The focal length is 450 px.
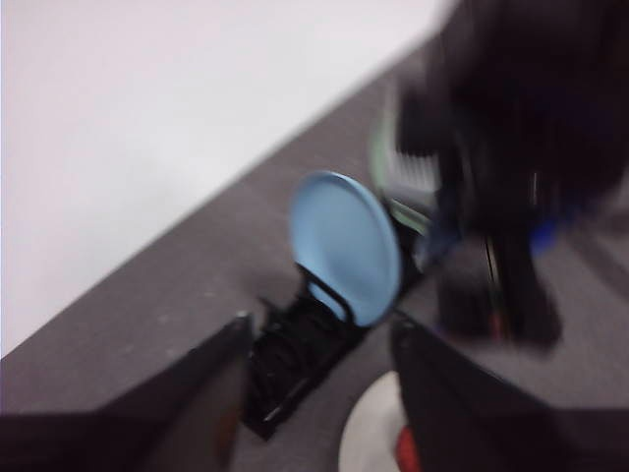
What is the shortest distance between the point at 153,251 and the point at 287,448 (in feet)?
1.559

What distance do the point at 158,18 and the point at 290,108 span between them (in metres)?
0.298

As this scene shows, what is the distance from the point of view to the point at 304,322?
1.958 feet

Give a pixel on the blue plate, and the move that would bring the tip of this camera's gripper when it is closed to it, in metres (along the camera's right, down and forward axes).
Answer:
(344, 247), offset (0.029, -0.013, 0.435)

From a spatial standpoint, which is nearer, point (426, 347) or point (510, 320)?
point (426, 347)

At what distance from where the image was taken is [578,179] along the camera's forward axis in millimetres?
197

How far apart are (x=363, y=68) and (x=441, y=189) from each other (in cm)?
81.2

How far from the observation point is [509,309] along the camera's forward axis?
0.750 feet

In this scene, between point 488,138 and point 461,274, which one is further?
point 461,274

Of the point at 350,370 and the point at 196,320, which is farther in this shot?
the point at 196,320

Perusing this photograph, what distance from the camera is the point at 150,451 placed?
0.228 feet

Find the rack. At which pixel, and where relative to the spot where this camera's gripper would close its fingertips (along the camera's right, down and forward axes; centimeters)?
(284, 365), offset (-4.7, 13.4, 42.7)

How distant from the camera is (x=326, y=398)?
53.3 cm

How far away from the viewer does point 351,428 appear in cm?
48.2

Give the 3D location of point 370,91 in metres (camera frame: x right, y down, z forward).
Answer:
(0.100, -0.302, 0.931)

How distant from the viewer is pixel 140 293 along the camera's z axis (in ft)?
2.528

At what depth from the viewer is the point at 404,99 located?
0.262 m

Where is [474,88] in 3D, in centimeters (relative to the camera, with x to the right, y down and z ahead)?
(6.4, -6.3, 19.0)

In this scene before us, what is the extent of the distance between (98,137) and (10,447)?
0.774 metres
